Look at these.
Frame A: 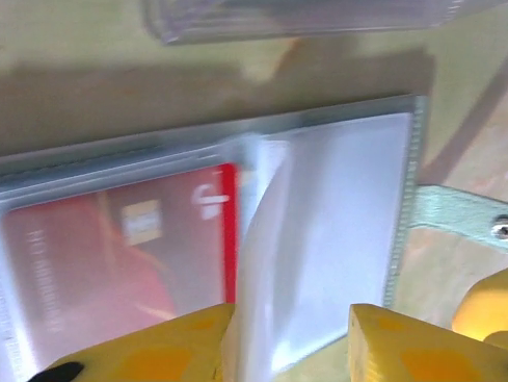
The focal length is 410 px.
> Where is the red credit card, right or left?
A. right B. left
B.
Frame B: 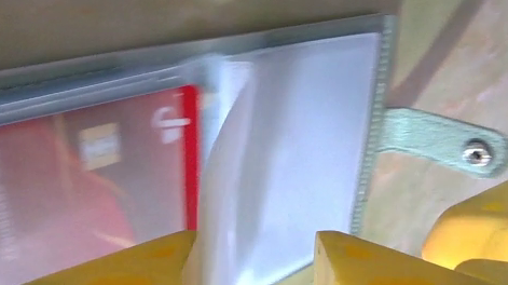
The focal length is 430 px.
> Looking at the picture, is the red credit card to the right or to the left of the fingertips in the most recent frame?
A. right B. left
B.
